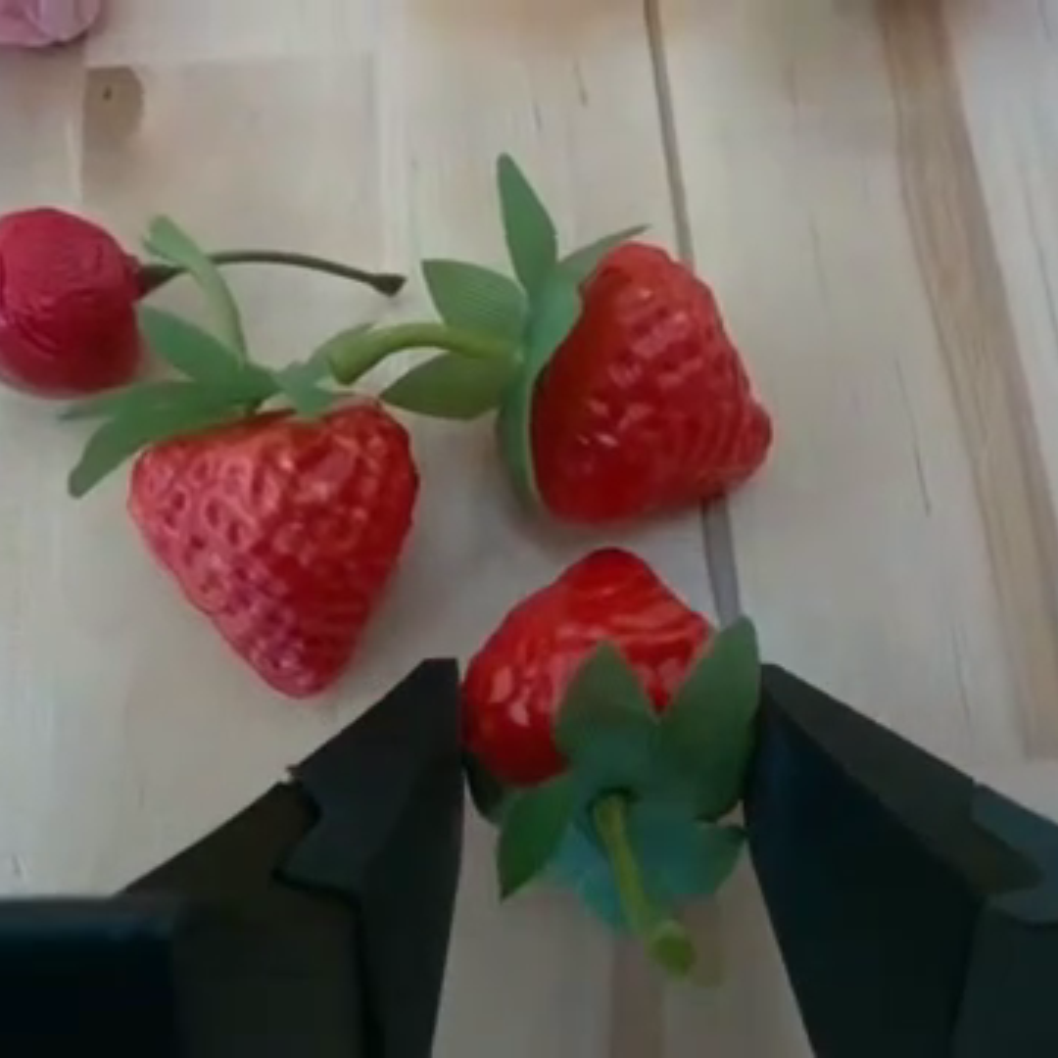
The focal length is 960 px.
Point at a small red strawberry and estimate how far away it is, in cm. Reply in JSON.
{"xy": [609, 695], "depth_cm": 9.4}
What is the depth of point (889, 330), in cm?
13.2
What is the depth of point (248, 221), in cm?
13.6
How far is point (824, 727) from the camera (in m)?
0.09
